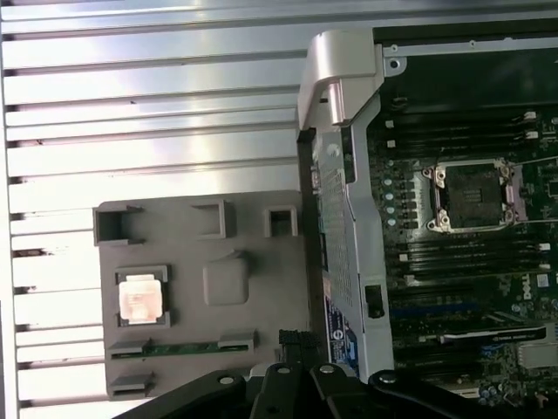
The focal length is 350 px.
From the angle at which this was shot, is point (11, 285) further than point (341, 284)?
Yes

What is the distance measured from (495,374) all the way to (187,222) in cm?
36.1

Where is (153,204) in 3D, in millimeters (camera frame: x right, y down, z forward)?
(-134, -10, 367)

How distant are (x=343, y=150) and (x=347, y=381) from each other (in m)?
0.152

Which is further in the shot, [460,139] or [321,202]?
[460,139]

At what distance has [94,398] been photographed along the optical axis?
365mm

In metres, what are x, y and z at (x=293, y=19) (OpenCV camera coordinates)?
(0.016, -0.218, 0.385)

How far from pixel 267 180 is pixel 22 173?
267 mm

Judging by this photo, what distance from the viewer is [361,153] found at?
0.225 m

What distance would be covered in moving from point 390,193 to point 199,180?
0.203 m

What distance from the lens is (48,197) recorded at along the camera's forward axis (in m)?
0.371

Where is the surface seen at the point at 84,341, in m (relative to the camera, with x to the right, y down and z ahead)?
(-0.209, 0.137, 0.367)

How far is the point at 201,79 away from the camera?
0.380m

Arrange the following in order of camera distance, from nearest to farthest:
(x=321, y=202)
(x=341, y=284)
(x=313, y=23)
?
(x=341, y=284) → (x=321, y=202) → (x=313, y=23)

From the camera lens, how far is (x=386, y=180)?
0.354 meters

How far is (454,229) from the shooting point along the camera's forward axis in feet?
1.181

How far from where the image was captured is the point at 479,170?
362 mm

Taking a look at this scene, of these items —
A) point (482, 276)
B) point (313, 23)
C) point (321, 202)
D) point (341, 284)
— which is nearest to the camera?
point (341, 284)

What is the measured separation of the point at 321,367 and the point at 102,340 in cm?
33.3

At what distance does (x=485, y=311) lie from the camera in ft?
1.104

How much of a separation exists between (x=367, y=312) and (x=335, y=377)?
10.4cm

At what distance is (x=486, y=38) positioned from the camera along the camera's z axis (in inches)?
8.44
